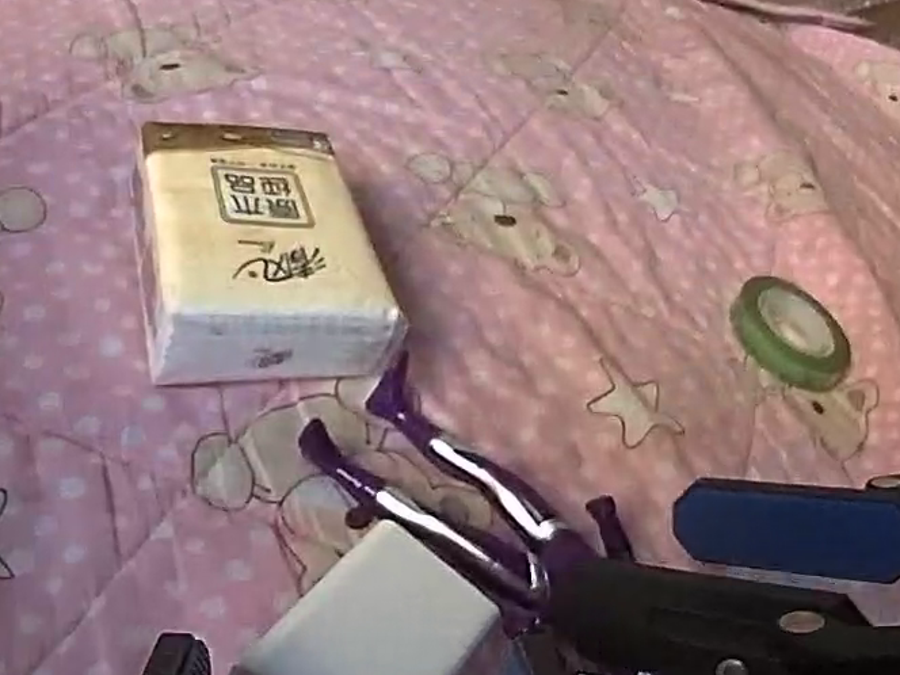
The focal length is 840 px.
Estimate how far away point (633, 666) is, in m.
0.133
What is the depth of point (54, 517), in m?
0.156
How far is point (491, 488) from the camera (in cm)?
18.6
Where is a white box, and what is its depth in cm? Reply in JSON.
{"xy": [263, 278], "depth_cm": 17.7}
